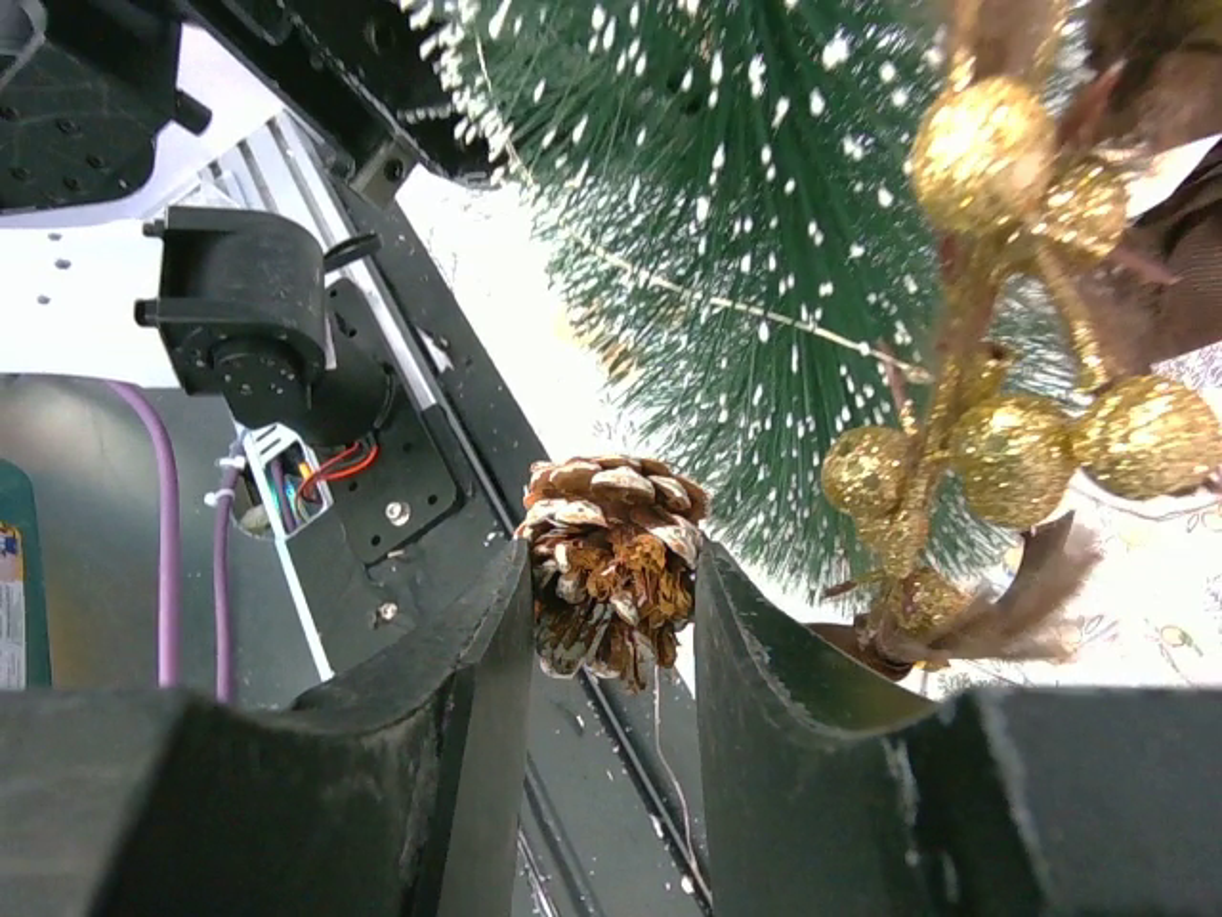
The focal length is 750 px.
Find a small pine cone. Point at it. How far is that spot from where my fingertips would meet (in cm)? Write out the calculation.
Where the fingertips would meet: pixel (609, 564), depth ≈ 14.9 cm
Small pine cone: pixel (608, 526), depth ≈ 13.4 cm
Forward = object depth - fingertip depth = 13.4 - 14.9 = -1.5 cm
Right of the fingertips ≈ 0.0 cm
Down from the fingertips ≈ -0.9 cm
Straight-line distance = √(forward² + right² + down²) = √((-1.5)² + 0.0² + (-0.9)²) = 1.7 cm
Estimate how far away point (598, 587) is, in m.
0.130
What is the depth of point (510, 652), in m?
0.090
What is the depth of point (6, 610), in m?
0.443
